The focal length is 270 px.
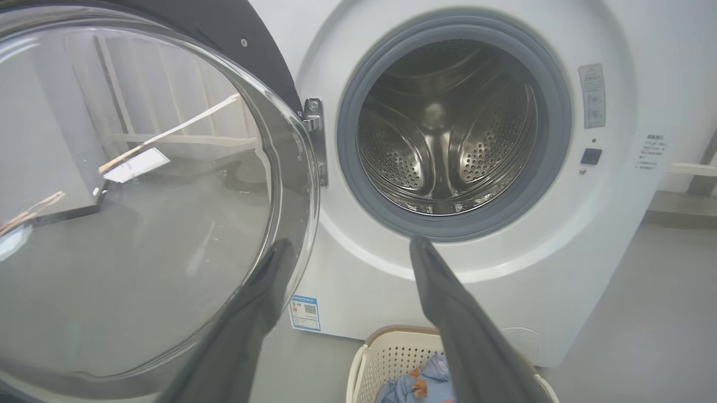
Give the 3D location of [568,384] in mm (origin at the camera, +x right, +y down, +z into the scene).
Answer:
(438, 351, 557)

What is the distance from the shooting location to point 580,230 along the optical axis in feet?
1.365

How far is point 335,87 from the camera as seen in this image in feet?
1.335

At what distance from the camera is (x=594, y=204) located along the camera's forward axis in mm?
400

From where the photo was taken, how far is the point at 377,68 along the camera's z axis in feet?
1.246

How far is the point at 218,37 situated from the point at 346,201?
0.969 feet

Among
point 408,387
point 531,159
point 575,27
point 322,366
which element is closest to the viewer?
point 575,27

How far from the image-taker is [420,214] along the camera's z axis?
20.22 inches

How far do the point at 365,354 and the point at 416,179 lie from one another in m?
0.468

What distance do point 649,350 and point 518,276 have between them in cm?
49.1

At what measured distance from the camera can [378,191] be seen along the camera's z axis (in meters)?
0.487

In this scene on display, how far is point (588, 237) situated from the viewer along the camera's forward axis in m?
0.418

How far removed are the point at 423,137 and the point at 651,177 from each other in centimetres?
47.1

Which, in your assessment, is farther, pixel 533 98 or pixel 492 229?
pixel 492 229

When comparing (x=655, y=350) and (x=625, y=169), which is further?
(x=655, y=350)

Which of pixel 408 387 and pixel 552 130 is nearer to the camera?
pixel 552 130

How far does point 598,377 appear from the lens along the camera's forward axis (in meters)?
0.567

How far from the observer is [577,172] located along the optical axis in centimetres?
39.6

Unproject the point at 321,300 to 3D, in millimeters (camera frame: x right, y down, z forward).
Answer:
(-78, 182, 593)

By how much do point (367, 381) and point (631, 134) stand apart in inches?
21.33

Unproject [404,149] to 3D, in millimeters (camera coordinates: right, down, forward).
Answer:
(125, -183, 754)

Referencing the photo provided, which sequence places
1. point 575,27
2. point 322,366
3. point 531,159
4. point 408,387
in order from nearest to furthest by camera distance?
point 575,27 → point 531,159 → point 408,387 → point 322,366

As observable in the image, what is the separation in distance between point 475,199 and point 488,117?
319 mm
